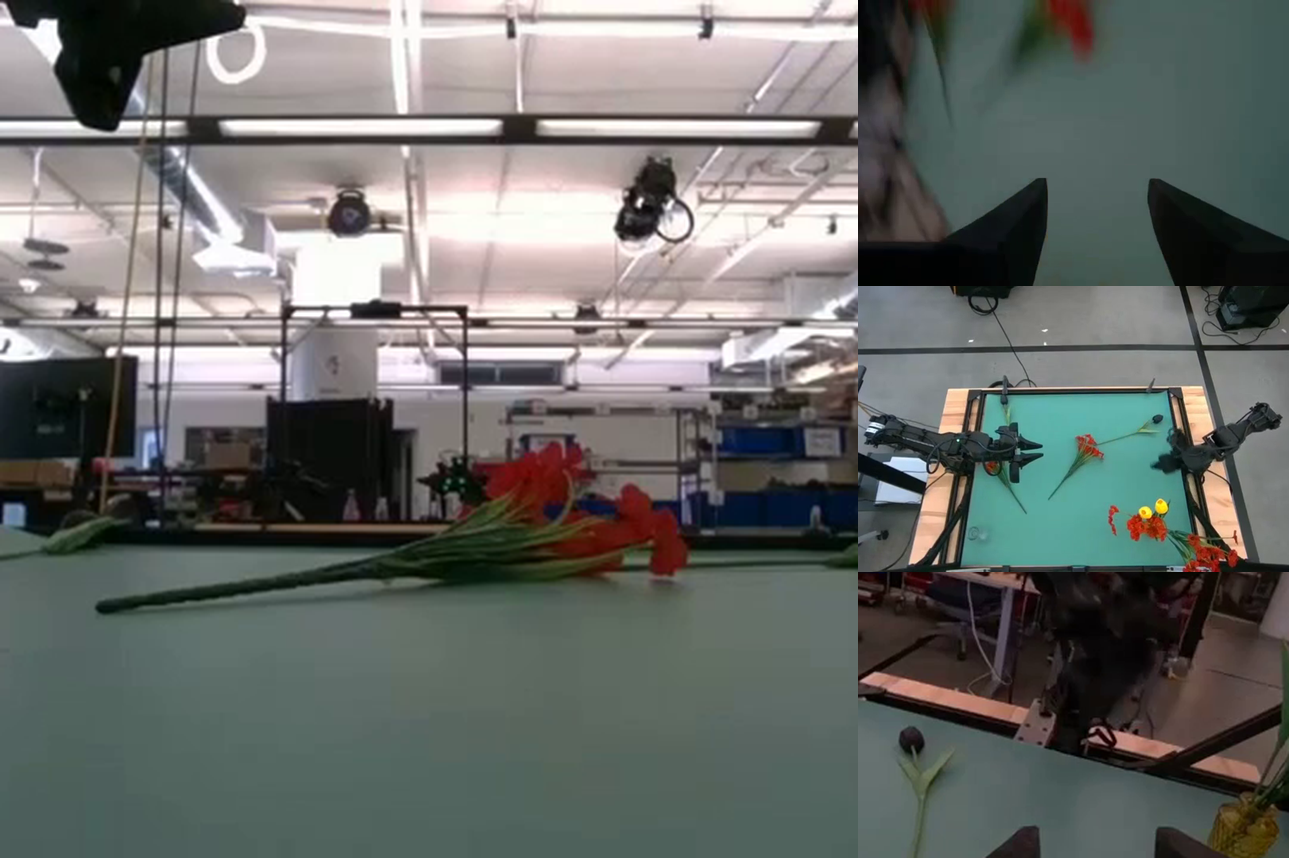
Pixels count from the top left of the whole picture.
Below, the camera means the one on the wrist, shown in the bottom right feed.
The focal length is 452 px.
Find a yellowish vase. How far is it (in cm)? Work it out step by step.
Position in the image: (1245, 836)
Edges: (1217, 813), (1274, 842)
Size in pixels = sqrt((1274 - 1217)^2 + (842 - 813)^2) = 64 px
Real size: about 7.4 cm
Distance = focal length * real size / size in pixels = 452 * 7.4 / 64 = 52.3 cm
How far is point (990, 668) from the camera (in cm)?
359.8
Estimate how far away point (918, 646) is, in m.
3.74
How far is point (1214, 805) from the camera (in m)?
0.70
